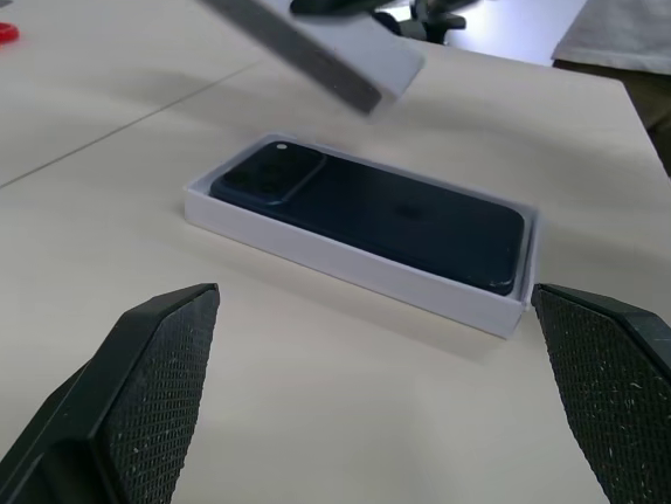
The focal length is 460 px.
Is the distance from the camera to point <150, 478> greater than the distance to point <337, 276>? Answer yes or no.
No.
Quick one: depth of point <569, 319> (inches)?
3.4 inches.
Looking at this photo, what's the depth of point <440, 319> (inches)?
8.3 inches.
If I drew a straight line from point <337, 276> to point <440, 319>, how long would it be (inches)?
2.0 inches.
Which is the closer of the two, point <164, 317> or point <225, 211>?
Point <164, 317>.
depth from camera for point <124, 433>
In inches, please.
2.4 inches.
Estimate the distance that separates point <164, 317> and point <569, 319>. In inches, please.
2.9 inches.
